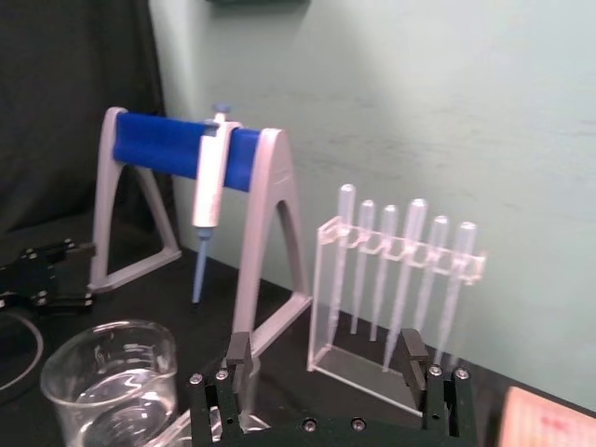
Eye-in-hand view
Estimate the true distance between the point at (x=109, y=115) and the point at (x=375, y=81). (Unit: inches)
19.0

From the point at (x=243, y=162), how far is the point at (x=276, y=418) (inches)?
11.0

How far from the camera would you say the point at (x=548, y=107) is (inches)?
22.9

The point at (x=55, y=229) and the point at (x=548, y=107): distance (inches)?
38.0

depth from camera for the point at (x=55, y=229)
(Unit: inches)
30.9

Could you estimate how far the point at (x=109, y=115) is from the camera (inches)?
20.8

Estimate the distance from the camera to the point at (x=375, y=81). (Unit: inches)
28.3

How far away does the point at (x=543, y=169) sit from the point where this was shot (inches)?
24.1

